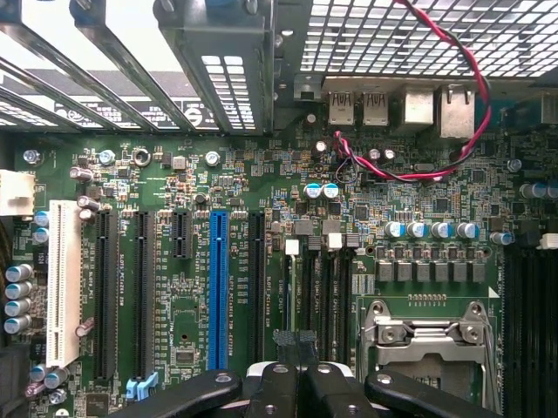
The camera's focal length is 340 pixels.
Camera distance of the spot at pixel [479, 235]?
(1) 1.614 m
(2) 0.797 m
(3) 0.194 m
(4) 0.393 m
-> (3) 0.194 m
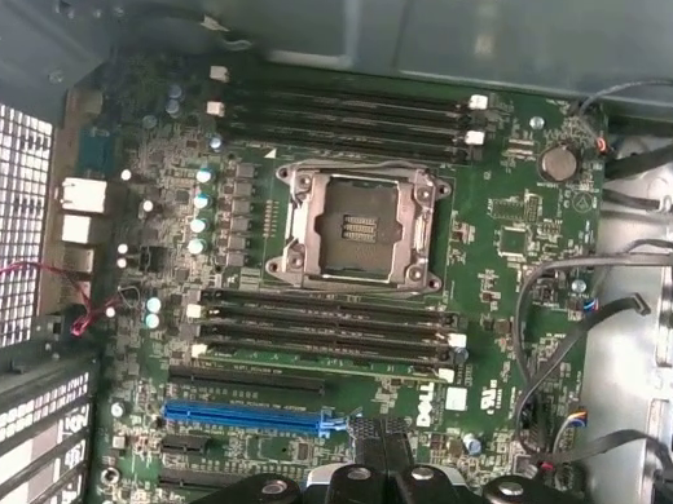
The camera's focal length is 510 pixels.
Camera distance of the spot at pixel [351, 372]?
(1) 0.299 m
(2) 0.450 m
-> (1) 0.299 m
